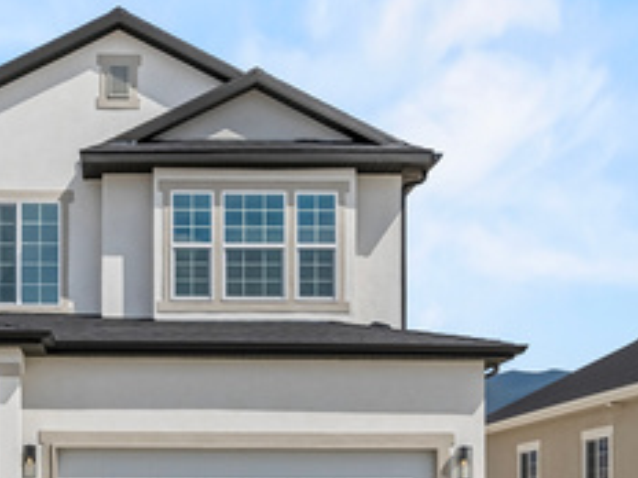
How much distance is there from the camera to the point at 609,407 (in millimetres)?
24413

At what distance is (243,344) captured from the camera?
53.2 ft

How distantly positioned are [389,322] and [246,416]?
3.21m

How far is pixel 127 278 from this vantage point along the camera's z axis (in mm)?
18508

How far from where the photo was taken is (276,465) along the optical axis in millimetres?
16533

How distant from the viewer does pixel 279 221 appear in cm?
1851

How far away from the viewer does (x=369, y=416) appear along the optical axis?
16.6 meters

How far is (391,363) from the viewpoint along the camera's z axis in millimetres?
16751

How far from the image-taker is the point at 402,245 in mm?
19255

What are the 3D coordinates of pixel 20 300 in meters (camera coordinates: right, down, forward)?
(-3.98, 0.82, 18.36)

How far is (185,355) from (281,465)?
1.75 metres

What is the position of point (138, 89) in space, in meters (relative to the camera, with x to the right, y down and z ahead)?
(-2.52, -2.10, 19.54)

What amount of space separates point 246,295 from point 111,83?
368 centimetres

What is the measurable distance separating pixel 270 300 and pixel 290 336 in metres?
1.35

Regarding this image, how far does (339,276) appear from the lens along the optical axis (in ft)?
60.4

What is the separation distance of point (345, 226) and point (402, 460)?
3375 mm

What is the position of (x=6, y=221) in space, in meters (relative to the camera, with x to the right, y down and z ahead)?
(-4.23, -0.26, 18.68)

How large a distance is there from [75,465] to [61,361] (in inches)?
49.4
